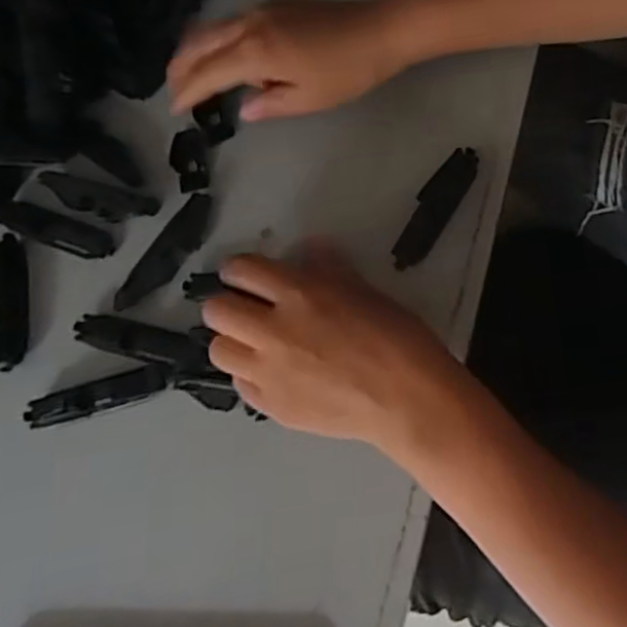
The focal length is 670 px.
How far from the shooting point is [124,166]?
0.452m

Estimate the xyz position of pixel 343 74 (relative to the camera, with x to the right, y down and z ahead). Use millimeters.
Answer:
(16, -136, 367)

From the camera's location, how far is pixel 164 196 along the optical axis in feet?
1.451

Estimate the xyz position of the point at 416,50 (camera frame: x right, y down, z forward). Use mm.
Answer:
(57, -149, 358)

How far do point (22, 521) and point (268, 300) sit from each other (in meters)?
0.208

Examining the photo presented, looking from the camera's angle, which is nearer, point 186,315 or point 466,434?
point 466,434

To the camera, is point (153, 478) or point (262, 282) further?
point (153, 478)

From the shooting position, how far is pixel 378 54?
35.9cm

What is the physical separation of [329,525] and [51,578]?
148 mm

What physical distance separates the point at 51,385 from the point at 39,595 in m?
0.107

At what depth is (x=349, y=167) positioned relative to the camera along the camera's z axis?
1.304 ft

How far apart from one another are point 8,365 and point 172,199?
0.428 ft

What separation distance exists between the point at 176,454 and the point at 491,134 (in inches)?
11.09

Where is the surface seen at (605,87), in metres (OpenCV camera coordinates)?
(0.243, -0.187, 0.508)

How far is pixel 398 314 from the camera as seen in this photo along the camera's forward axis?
343mm

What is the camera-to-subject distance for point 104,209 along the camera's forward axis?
44.6cm

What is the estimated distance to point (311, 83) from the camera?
37.1 centimetres

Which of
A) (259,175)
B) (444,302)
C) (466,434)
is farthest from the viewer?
(259,175)

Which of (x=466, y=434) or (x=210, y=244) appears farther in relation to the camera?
(x=210, y=244)

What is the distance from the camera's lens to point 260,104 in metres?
0.402

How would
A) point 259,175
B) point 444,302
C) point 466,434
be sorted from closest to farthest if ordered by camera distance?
1. point 466,434
2. point 444,302
3. point 259,175

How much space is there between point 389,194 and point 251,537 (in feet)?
0.709

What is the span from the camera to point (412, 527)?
37.7 centimetres
